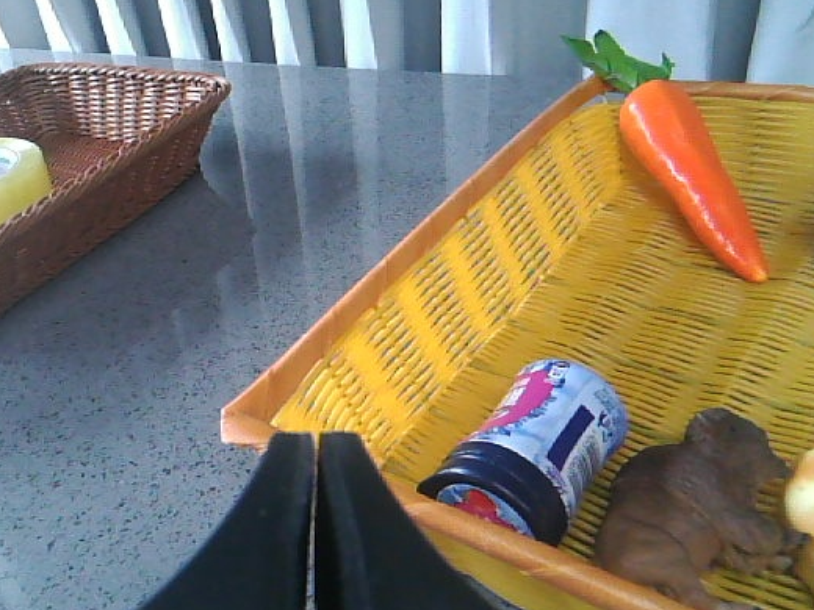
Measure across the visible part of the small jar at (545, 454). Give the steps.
Actual size ≈ 4.2 cm
Edges: (488, 419), (590, 483)
Size in pixels = √((590 - 488)² + (483 - 419)²) = 120 px
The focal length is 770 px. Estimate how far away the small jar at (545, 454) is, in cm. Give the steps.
Depth = focal length × actual size / size in pixels = 770 × 4.2 / 120 = 26.9 cm
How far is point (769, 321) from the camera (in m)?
0.392
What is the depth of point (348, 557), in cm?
7.9
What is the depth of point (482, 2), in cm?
72.2
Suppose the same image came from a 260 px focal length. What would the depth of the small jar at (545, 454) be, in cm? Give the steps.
Depth = focal length × actual size / size in pixels = 260 × 4.2 / 120 = 9.1 cm
